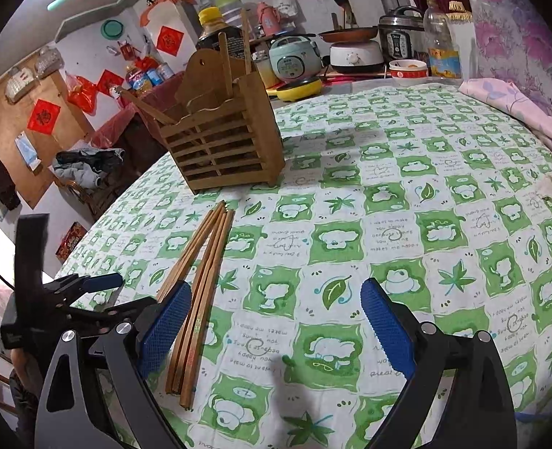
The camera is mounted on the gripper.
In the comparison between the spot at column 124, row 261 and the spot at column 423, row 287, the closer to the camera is the spot at column 423, row 287.
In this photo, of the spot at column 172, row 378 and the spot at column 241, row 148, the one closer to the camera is the spot at column 172, row 378.
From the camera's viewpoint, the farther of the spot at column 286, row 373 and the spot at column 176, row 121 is the spot at column 176, row 121.
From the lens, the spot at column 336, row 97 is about 19.6 inches away.
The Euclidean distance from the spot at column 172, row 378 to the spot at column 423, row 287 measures 7.7 inches.
